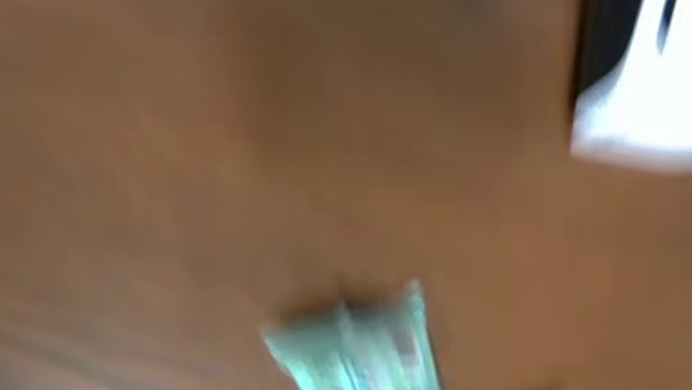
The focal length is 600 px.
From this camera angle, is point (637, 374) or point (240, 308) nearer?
point (240, 308)

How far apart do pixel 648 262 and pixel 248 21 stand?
26.5cm

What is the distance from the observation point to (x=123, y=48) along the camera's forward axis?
0.301m

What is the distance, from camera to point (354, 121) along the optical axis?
1.052ft

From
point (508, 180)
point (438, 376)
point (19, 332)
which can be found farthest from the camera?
point (508, 180)

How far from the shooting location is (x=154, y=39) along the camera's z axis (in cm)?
30.4

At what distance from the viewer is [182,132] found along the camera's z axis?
0.303 meters

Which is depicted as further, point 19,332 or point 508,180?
point 508,180

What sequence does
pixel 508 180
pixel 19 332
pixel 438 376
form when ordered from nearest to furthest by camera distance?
1. pixel 19 332
2. pixel 438 376
3. pixel 508 180

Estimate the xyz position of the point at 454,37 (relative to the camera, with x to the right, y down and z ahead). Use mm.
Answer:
(60, -86, 337)

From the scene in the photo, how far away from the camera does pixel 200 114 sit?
1.001 ft

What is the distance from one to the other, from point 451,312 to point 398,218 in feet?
0.192

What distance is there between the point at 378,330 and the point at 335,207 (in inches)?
2.66

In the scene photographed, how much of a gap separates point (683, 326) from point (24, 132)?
37.8 cm

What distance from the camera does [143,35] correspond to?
0.996ft

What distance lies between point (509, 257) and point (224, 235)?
0.156 metres

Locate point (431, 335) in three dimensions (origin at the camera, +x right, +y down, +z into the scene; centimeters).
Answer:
(4.6, 7.6, 31.6)

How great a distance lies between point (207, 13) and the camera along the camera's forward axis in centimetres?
31.1

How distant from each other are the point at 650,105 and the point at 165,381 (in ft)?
0.893

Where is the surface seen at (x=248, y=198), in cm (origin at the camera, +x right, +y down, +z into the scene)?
(-5.0, 0.2, 30.5)

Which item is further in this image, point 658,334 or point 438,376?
point 658,334

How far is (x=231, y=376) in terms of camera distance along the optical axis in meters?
0.294

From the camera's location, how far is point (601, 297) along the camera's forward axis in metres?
0.339
